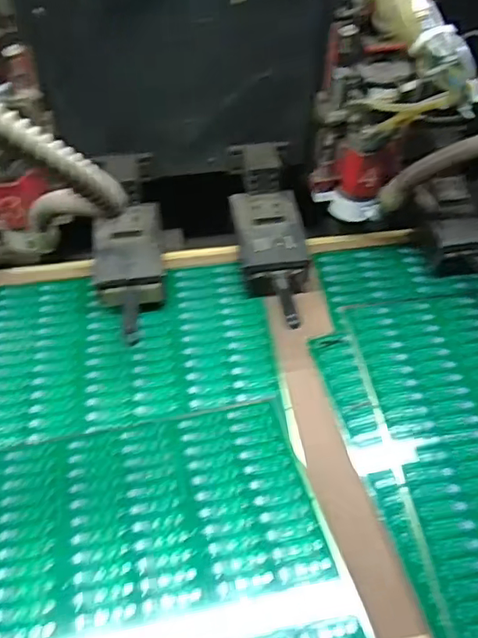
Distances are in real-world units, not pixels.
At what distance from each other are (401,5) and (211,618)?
650mm

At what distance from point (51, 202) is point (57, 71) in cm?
19.4

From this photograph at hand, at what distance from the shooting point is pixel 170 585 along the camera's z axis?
1.878 ft

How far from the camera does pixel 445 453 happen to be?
0.73m

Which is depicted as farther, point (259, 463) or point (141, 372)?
point (141, 372)

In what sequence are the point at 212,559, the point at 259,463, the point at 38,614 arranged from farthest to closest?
the point at 259,463 → the point at 212,559 → the point at 38,614

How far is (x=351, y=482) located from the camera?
2.302 ft

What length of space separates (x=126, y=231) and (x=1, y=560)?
485mm

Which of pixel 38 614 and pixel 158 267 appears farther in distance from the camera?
pixel 158 267

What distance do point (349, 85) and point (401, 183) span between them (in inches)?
6.52

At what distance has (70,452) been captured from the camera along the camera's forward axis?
0.70 meters

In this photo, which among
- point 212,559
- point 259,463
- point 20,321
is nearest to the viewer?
point 212,559

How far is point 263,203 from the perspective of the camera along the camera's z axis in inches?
34.61

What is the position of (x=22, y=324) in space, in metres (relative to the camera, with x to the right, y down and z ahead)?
(-0.340, 0.009, 0.850)

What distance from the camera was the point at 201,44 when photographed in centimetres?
77.0

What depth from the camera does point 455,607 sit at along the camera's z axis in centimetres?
61.3

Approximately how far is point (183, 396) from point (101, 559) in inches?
10.01

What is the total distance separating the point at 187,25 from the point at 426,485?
2.262 feet

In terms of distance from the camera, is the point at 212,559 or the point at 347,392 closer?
the point at 212,559

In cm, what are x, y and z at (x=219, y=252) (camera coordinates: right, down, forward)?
(-3.4, -11.6, 95.8)

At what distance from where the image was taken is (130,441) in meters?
0.72

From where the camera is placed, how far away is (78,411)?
2.495 feet

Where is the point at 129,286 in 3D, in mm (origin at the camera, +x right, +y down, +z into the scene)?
(-166, -49, 820)
